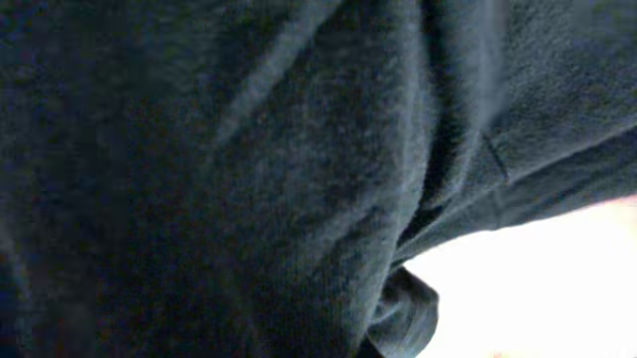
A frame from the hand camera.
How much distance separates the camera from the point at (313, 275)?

approx. 8.0 centimetres

